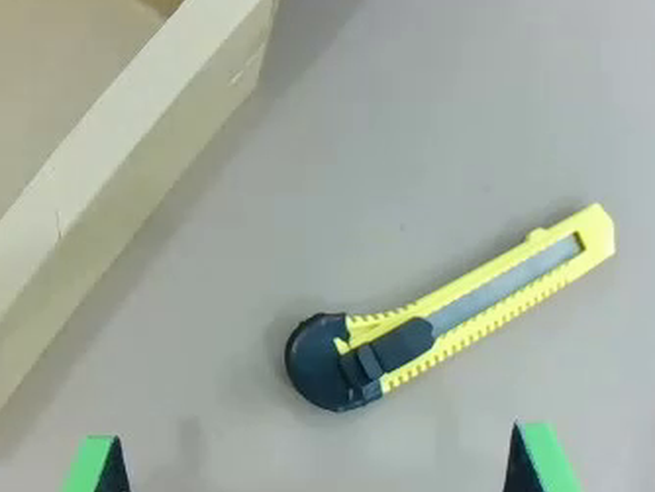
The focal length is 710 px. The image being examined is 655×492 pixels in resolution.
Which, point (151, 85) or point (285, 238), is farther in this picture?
point (285, 238)

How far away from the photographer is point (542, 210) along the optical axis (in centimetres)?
29.0

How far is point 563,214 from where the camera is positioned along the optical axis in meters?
0.292

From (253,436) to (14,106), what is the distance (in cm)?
15.8

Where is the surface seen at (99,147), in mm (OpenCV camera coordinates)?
(-59, -25, 176)

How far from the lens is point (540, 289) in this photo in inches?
10.92

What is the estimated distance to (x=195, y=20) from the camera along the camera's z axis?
18.6 cm

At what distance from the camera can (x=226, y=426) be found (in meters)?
0.254

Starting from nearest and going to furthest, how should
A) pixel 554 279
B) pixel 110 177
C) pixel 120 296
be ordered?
pixel 110 177 < pixel 120 296 < pixel 554 279

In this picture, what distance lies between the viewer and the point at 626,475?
0.920 feet

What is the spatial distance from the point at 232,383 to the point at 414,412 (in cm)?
7.1

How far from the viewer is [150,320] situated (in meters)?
0.255

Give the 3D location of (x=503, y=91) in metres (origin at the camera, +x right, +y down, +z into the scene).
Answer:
(0.076, -0.066, 0.295)

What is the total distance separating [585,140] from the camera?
0.299 metres

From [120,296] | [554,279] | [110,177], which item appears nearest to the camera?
[110,177]

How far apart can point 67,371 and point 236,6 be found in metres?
0.145

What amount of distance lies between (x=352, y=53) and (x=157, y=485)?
18.6 centimetres

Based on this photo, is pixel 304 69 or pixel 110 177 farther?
pixel 304 69

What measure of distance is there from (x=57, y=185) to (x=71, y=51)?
116 millimetres

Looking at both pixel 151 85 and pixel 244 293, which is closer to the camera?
pixel 151 85

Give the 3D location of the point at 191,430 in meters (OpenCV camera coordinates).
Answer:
(-0.050, 0.068, 0.252)

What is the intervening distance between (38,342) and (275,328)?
8.7cm

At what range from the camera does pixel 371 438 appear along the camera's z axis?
0.864 feet
